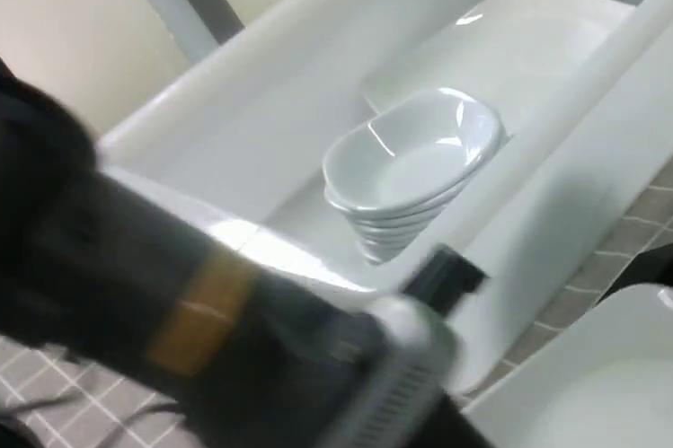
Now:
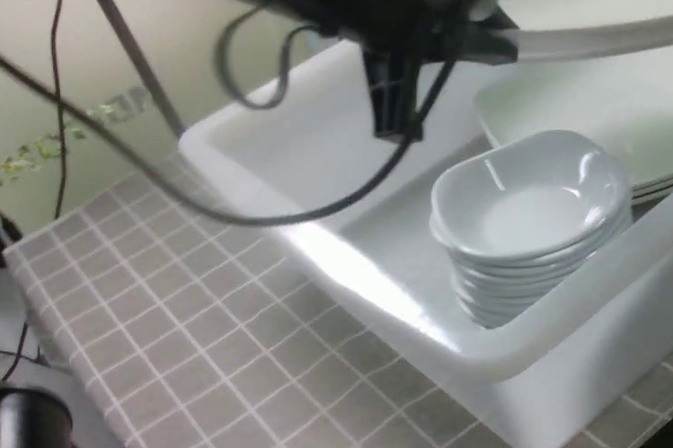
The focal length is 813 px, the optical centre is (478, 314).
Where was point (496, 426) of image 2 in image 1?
hidden
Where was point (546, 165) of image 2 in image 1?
[427, 124]
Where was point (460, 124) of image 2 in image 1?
[350, 111]
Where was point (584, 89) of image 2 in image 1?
[460, 60]
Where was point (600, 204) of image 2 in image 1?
[477, 143]
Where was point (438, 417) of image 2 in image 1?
hidden
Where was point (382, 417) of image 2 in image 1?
hidden
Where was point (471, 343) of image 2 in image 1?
[368, 280]
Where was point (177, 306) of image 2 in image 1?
hidden
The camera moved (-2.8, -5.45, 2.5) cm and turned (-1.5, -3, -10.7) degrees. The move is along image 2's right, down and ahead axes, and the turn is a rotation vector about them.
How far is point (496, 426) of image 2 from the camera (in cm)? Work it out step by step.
Same point in image 1: hidden, so can't triangulate
Depth by eye ≈ 53.8 cm
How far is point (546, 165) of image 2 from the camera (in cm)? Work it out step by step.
Same point in image 1: (427, 124)
Lens distortion: small
With the camera's turn undone = (427, 124) rotated by (1.5, 3, 10.7) degrees = (508, 99)
Disparity in y = 99 - 165 = -66 px
Pixels from centre = 99 - 314 = -215 px
Depth = (focal length · move down - pixels from centre · move ahead) / disparity = (813 · (-5.45) - (-215) · 2.5) / (-66) = (-4430.85 - (-537.5)) / (-66) = -3893.35 / (-66) = 59.0 cm
